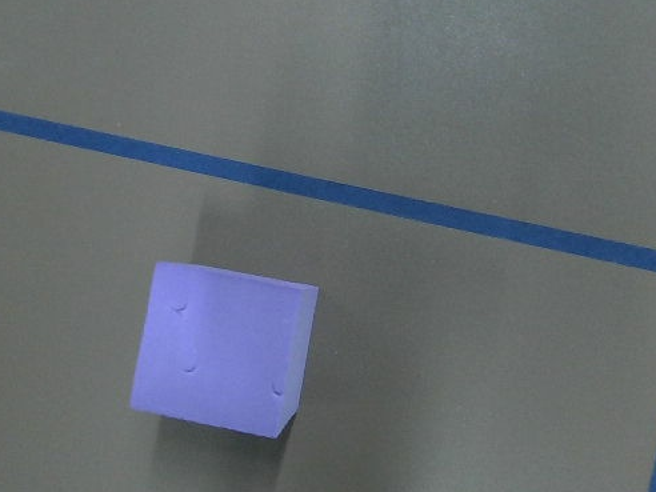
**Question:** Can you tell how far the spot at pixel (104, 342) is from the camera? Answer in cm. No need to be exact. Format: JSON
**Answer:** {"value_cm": 31}

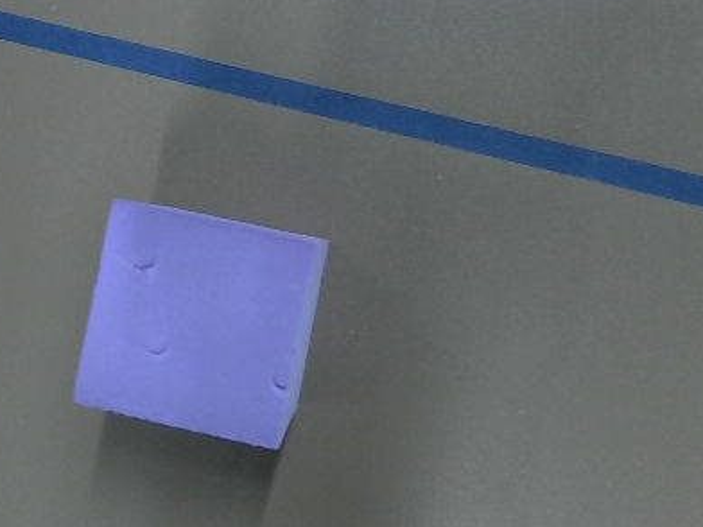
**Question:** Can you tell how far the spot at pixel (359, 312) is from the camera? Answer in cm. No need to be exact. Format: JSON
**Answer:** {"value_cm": 30}

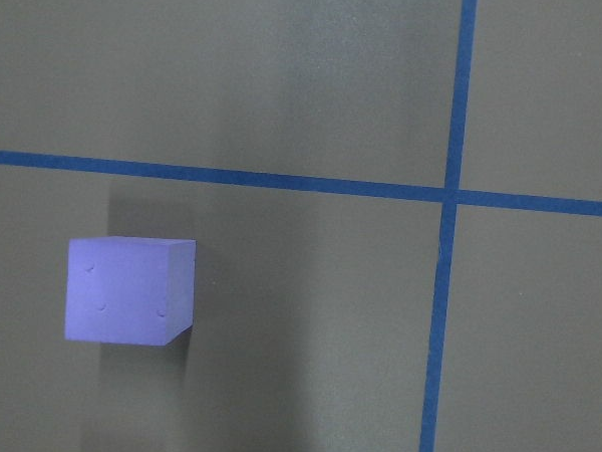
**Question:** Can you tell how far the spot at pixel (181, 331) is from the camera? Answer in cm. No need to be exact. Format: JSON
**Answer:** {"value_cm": 31}

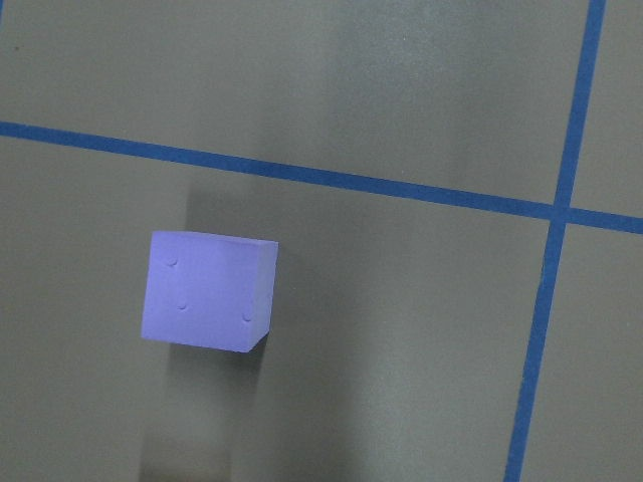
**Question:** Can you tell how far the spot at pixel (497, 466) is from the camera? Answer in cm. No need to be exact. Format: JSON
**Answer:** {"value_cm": 30}

